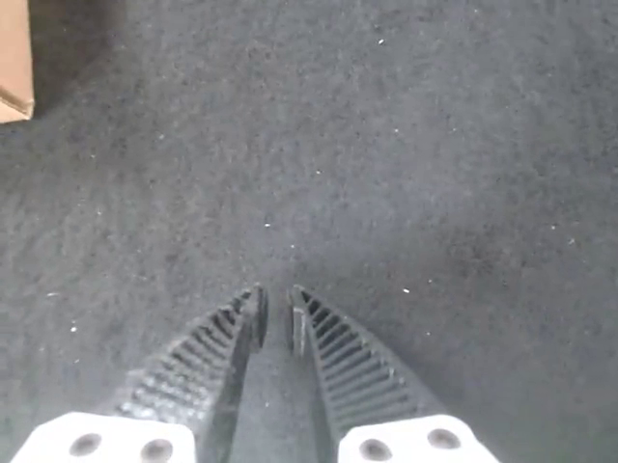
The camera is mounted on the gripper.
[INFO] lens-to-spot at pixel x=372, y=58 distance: 143 mm
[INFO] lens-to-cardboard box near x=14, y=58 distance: 148 mm
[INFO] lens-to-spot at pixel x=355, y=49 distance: 145 mm
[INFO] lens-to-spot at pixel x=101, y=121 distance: 152 mm
